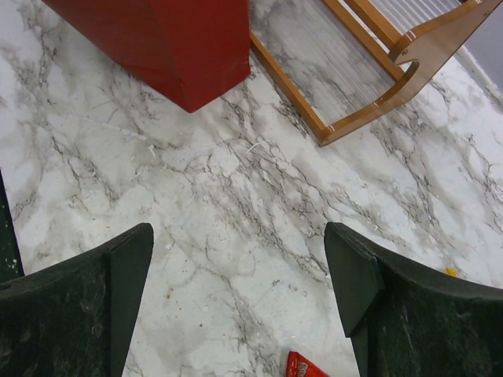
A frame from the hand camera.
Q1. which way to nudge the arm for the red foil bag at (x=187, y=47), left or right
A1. left

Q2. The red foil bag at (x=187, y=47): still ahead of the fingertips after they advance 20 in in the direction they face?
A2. no

